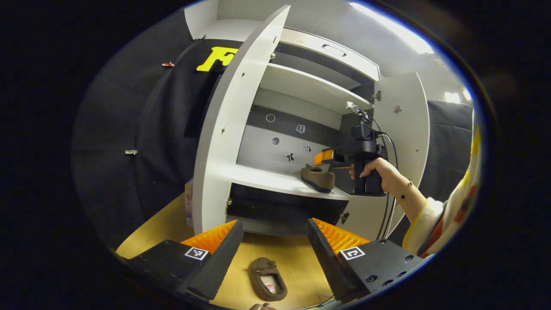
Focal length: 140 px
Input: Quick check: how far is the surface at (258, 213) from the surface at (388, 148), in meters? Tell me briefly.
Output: About 0.585 meters, straight-line.
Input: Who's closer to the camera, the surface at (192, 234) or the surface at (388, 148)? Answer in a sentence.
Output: The surface at (388, 148) is in front.
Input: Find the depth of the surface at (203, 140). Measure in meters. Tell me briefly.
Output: Roughly 0.140 meters from the viewpoint.
